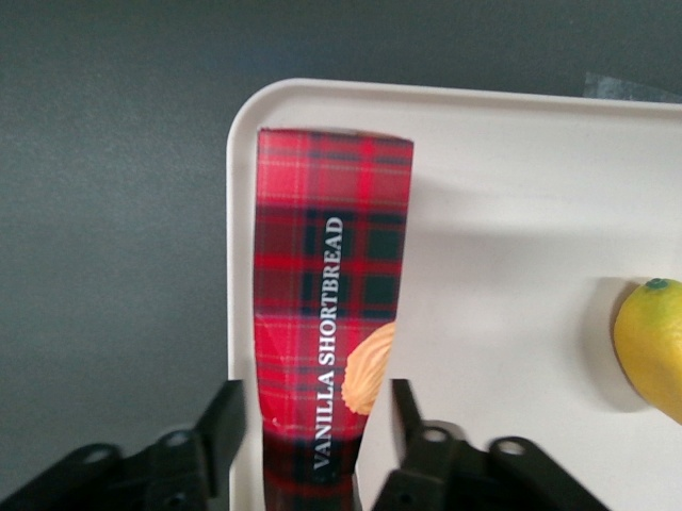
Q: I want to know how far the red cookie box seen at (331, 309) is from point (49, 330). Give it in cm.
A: 17.4
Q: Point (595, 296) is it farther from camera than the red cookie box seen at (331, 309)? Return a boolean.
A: true
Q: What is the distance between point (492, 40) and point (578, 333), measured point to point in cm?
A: 16.6
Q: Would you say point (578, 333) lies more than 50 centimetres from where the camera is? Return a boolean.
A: false
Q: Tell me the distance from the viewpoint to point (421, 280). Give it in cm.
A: 22.1
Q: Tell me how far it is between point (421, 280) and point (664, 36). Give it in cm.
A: 17.8
